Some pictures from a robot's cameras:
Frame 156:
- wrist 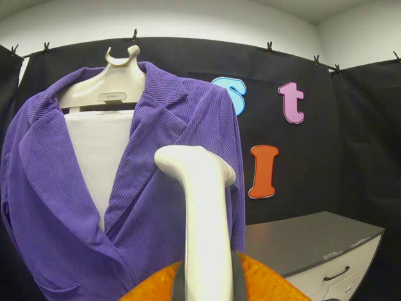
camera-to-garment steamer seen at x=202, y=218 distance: 0.119 metres
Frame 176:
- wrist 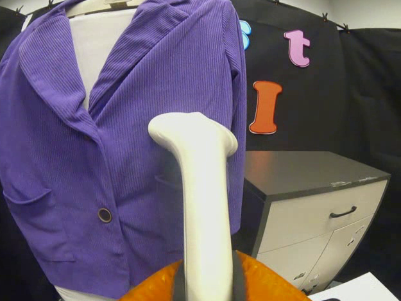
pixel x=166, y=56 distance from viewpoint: 0.274 metres
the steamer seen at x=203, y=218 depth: 0.116 metres
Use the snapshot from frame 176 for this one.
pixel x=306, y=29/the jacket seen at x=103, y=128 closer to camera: the jacket seen at x=103, y=128
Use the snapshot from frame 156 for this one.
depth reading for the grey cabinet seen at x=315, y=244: 0.475 metres
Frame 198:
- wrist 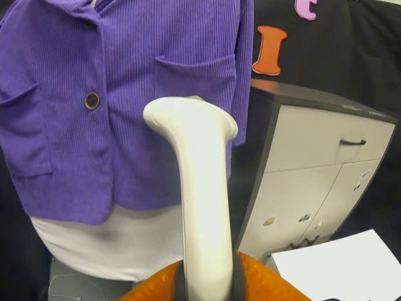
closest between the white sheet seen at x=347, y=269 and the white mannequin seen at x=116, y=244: the white mannequin
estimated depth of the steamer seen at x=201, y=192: 0.126 metres
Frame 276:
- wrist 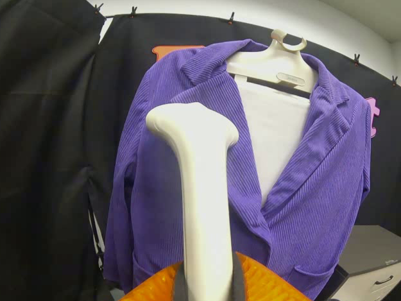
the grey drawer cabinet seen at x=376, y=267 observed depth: 0.307 metres
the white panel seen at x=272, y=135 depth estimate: 0.303 metres
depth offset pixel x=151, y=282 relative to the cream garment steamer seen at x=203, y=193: -0.035 metres
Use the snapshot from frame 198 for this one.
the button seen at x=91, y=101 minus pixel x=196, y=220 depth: 0.117 metres
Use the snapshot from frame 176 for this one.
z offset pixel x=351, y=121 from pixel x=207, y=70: 0.898 metres
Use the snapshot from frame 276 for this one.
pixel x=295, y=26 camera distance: 1.135 metres
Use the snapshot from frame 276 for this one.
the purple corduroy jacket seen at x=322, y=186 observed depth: 0.288 metres
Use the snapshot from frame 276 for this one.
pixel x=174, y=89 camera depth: 0.302 metres
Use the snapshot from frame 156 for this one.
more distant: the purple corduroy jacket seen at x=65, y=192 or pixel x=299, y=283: pixel x=299, y=283
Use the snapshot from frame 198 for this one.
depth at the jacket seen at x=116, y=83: 0.240 metres
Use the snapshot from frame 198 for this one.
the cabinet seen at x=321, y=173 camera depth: 0.450 metres
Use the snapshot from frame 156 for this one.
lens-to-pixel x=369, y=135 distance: 1.114 metres
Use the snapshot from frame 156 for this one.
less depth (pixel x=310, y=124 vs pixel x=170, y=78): pixel x=170, y=78
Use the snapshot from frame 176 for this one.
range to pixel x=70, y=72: 0.239 metres
